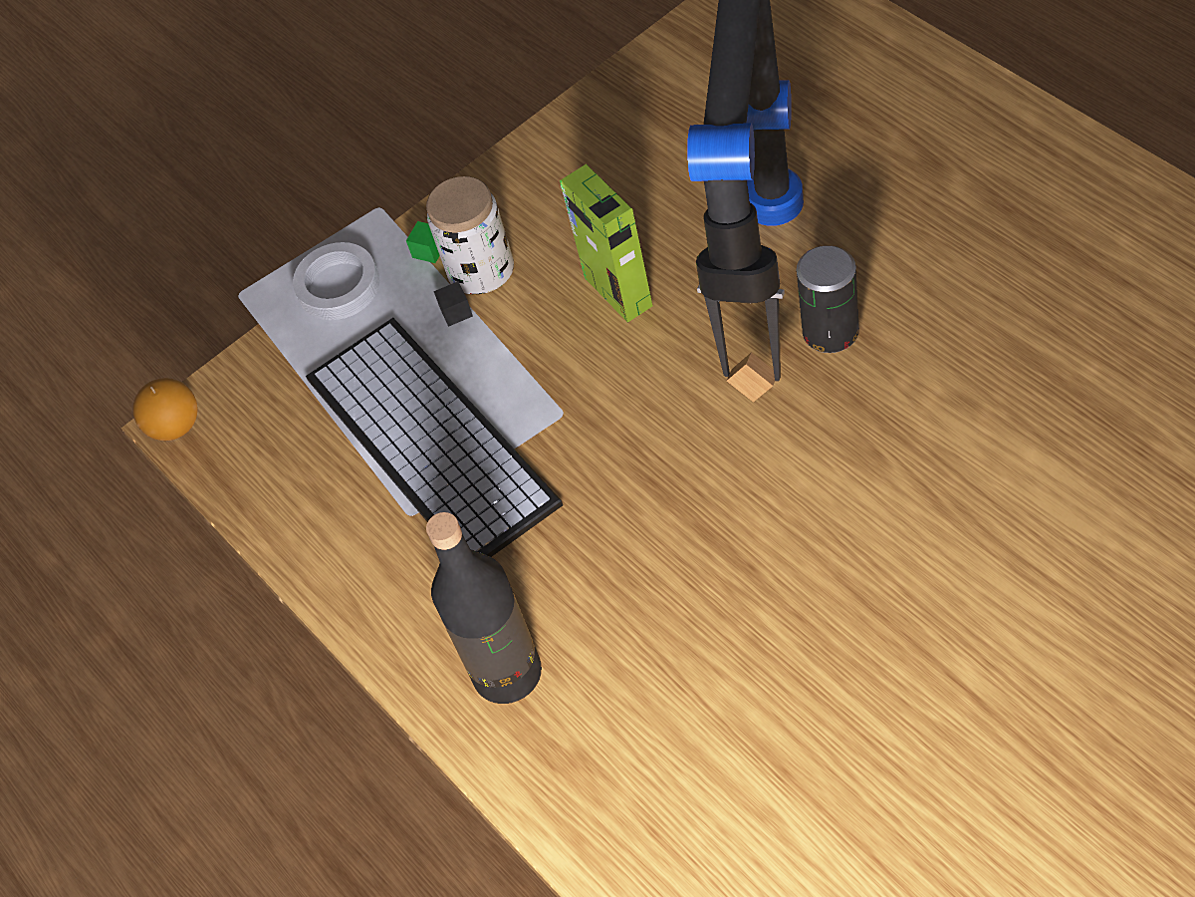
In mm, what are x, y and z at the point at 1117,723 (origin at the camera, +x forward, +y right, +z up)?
(1715, 514, -271)

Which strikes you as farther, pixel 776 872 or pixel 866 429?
pixel 866 429

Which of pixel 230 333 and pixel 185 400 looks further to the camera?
pixel 230 333

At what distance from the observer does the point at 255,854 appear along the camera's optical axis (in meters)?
2.72

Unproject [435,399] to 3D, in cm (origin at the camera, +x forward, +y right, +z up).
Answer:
(204.8, -19.1, 5.8)

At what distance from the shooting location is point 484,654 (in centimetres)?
173.8

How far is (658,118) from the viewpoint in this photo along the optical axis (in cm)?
226.9

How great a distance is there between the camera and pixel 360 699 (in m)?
2.84

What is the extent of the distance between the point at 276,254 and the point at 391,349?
4.594 ft

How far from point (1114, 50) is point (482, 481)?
77.89 inches

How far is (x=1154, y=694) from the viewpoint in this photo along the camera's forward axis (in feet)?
5.66

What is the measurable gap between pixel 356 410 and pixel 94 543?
123.0 cm

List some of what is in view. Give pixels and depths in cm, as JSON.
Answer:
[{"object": "keyboard", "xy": [432, 439], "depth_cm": 202.1}]

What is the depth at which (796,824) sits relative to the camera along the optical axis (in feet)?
5.61

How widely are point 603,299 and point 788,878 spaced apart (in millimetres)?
759

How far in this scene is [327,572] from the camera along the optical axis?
1.96m

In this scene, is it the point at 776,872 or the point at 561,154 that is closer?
the point at 776,872

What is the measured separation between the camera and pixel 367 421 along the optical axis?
2.05 meters
